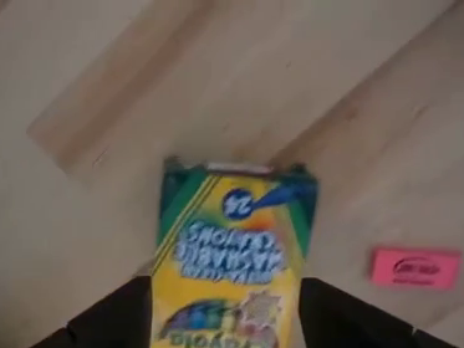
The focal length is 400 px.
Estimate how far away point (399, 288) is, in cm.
22.8
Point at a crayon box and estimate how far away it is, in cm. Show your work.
Location: (232, 264)
Edges: (157, 251), (301, 269)
Span in the image = √((301 − 157)² + (269 − 251)²) = 145 px
Actual span ≈ 7.0 cm
Depth = focal length × actual span ÷ span in the image = 400 × 7.0 ÷ 145 = 19.3 cm
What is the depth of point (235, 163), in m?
0.206
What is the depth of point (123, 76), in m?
0.194
